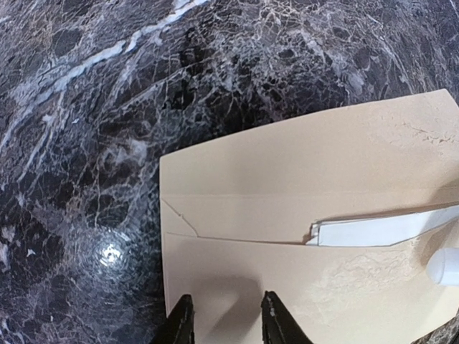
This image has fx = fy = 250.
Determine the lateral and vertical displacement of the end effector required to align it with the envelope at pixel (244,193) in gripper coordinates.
0.2 inches to the right, 1.5 inches up.
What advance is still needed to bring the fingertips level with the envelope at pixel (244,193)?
0.9 inches.
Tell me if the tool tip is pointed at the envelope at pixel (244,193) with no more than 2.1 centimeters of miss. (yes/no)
No.
